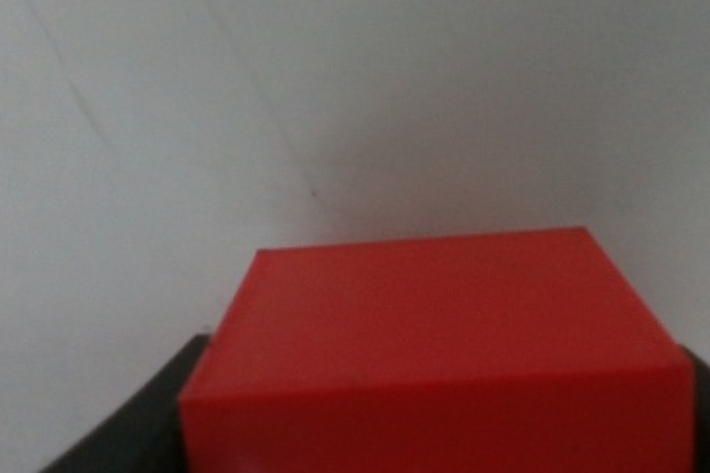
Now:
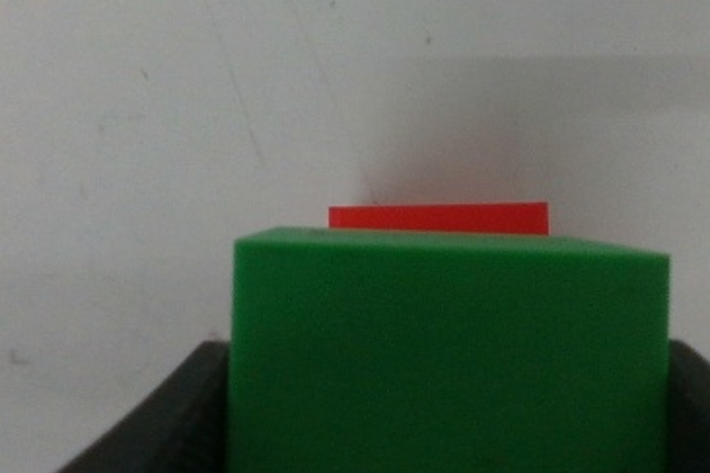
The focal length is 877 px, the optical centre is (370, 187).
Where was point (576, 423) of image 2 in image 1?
moved
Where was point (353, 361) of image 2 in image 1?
moved
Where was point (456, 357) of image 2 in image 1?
moved
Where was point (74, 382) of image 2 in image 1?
out of view
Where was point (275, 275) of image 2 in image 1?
moved
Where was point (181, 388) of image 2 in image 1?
on the gripper
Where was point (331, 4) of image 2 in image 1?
out of view
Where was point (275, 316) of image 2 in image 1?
moved
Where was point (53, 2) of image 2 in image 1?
out of view
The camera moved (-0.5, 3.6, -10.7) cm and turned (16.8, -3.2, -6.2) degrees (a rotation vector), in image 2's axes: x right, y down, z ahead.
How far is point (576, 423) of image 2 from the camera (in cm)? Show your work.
In image 1: it moved, so can't triangulate
Estimated depth ≈ 10.5 cm
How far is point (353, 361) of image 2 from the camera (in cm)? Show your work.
In image 1: it moved, so can't triangulate
Estimated depth ≈ 10.5 cm
